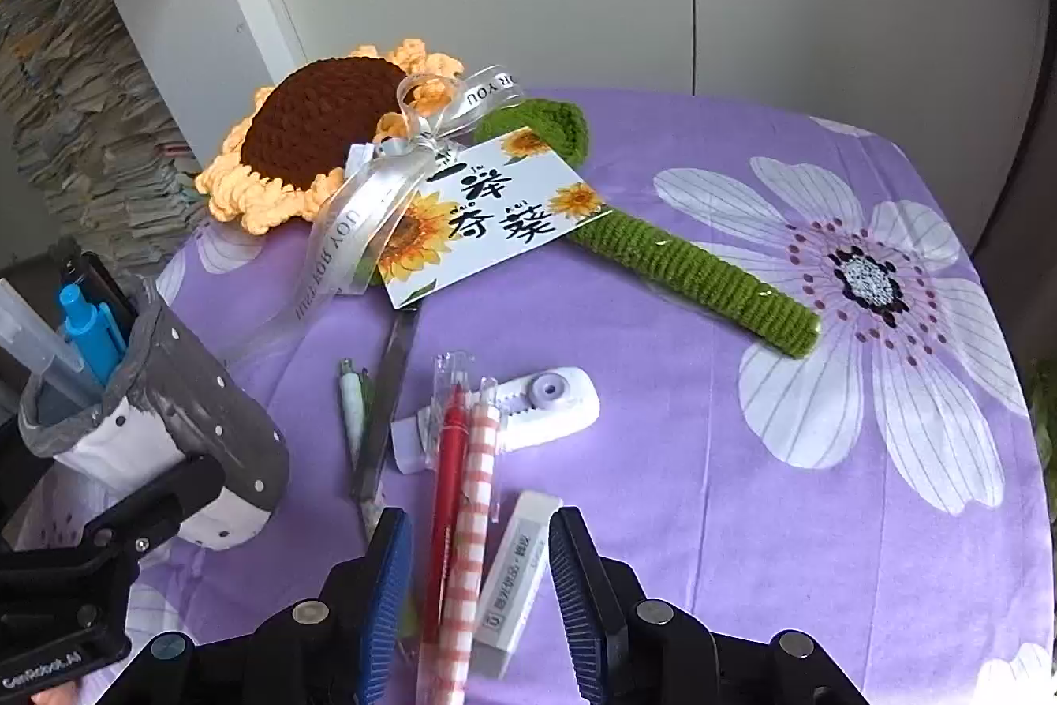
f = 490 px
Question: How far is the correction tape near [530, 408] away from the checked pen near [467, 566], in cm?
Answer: 6.3cm

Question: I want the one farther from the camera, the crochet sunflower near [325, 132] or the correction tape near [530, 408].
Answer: The crochet sunflower

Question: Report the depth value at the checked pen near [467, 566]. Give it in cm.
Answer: 14.5cm

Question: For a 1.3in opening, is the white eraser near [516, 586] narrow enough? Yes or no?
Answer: Yes

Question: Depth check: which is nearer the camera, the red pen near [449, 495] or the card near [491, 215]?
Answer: The red pen

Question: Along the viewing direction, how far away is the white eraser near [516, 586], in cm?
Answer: 14.9cm

